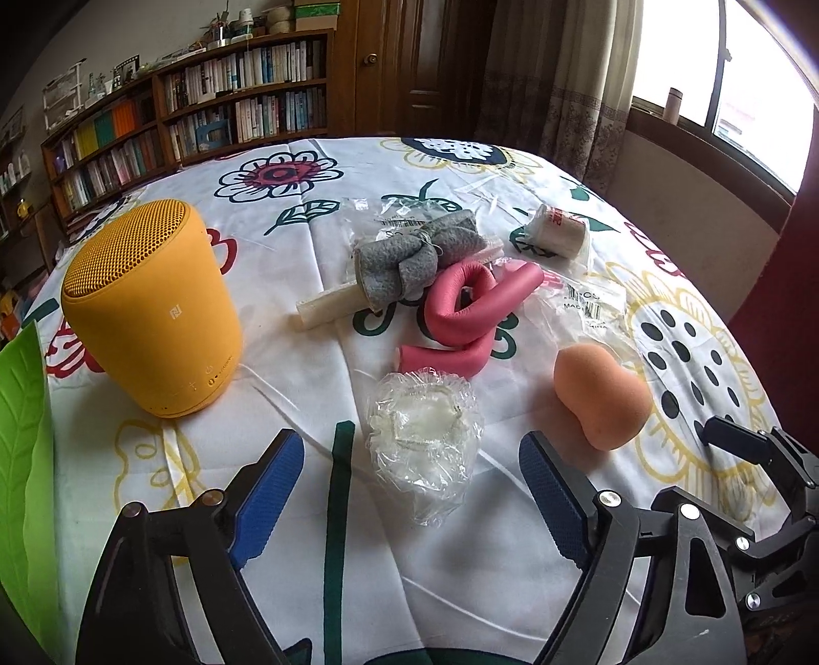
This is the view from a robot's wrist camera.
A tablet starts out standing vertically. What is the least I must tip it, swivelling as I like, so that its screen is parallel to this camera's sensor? approx. 49 deg
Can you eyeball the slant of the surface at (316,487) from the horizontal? approx. 0 deg
